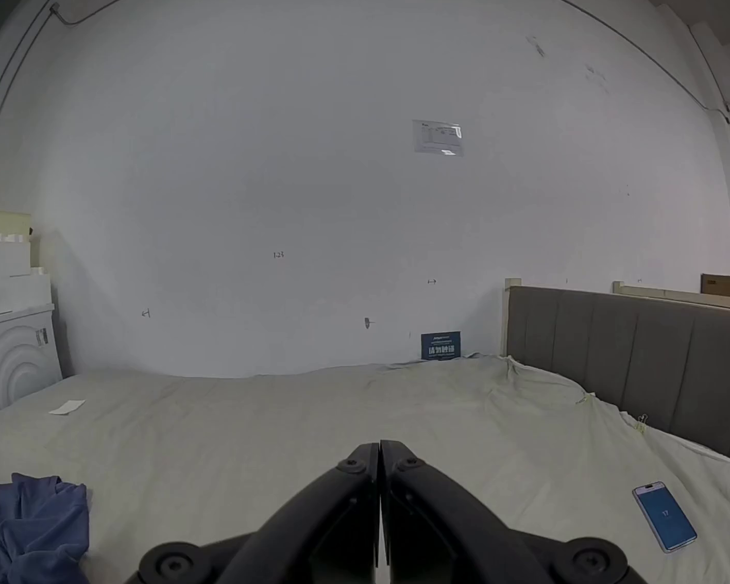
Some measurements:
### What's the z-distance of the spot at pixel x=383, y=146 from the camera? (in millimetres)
Maybe 1124 mm.

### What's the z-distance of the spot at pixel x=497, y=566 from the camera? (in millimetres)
Close to 36 mm.

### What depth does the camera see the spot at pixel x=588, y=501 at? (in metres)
It's about 0.287 m away.

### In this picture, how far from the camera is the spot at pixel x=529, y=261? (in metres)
1.206 m from the camera.

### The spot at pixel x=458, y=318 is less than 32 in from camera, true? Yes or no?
no

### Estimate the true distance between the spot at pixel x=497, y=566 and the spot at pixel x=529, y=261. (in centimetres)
139.4 cm or so.

